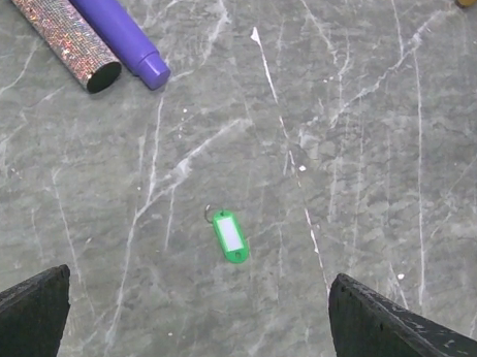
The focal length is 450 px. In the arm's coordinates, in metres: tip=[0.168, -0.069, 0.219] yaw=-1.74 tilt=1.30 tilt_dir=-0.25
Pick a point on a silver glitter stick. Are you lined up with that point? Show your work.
Silver glitter stick: at (80, 47)
Spot straight below the gripper: (122, 353)
Error right in the picture ≈ -0.065 m
Error up in the picture ≈ 0.243 m
Picture right, in the arm's axes = (cos(yaw), sin(yaw)) = (cos(-1.74), sin(-1.74)) = (-0.168, -0.986)
Picture up, in the arm's axes = (-sin(yaw), cos(yaw)) = (0.986, -0.168)
Move = error right × picture right + error up × picture up = -0.065 × (-0.168, -0.986) + 0.243 × (0.986, -0.168) = (0.251, 0.023) m
Target = tip + move = (0.168, -0.069) + (0.251, 0.023) = (0.419, -0.046) m
Distance to move = √(0.251² + 0.023²) = 0.252 m
Lined up (within 0.02 m)? 0.252 ≥ 0.02, so no
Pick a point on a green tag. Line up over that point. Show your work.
Green tag: at (234, 247)
Spot straight below the gripper: (122, 353)
Error right in the picture ≈ 0.086 m
Error up in the picture ≈ 0.094 m
Picture right, in the arm's axes = (cos(yaw), sin(yaw)) = (cos(-1.74), sin(-1.74)) = (-0.168, -0.986)
Picture up, in the arm's axes = (-sin(yaw), cos(yaw)) = (0.986, -0.168)
Move = error right × picture right + error up × picture up = 0.086 × (-0.168, -0.986) + 0.094 × (0.986, -0.168) = (0.078, -0.101) m
Target = tip + move = (0.168, -0.069) + (0.078, -0.101) = (0.246, -0.170) m
Distance to move = √(0.078² + (-0.101)²) = 0.128 m
Lined up already (within 0.02 m)? 0.128 ≥ 0.02, so no
